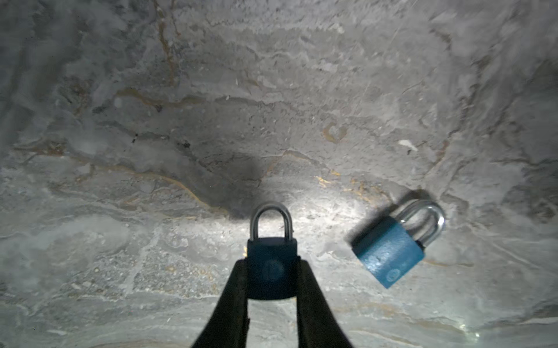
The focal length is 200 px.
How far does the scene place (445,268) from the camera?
152 mm

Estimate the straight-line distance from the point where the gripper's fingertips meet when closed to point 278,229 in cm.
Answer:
3.9

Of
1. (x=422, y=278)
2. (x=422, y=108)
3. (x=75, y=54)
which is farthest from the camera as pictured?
(x=422, y=278)

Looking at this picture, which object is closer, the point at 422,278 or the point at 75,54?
the point at 75,54

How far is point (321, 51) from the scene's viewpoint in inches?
4.35

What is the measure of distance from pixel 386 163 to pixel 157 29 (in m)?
0.152

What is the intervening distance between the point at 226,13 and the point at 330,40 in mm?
57

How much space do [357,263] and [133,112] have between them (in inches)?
6.78

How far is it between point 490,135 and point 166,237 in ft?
0.736

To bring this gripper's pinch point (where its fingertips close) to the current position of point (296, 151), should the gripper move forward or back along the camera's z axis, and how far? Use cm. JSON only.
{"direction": "forward", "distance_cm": 2.7}

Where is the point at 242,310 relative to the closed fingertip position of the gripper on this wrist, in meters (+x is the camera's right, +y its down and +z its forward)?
(-0.010, -0.006, -0.030)

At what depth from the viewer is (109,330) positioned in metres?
0.137

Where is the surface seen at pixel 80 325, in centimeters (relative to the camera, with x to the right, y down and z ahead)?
(-13.3, 10.5, 13.4)

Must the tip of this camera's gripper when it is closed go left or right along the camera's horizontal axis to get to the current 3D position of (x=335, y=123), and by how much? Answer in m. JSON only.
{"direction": "right", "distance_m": 0.038}

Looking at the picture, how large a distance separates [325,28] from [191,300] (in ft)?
0.606

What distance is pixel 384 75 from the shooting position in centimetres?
11.6

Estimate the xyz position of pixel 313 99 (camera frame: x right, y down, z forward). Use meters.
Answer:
(0.023, -0.035, 0.116)

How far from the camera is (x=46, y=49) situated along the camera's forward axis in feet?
0.323

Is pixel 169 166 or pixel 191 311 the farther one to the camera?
pixel 191 311

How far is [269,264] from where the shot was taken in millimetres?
86

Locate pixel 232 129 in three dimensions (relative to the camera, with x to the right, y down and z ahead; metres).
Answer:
(-0.025, -0.018, 0.115)

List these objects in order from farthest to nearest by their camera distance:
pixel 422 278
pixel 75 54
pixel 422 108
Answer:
pixel 422 278
pixel 422 108
pixel 75 54

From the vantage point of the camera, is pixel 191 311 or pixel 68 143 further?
pixel 191 311

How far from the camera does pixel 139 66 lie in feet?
0.341

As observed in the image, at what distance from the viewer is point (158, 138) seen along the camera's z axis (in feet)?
0.369

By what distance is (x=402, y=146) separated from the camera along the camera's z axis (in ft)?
0.417

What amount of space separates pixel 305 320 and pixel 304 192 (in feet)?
0.242
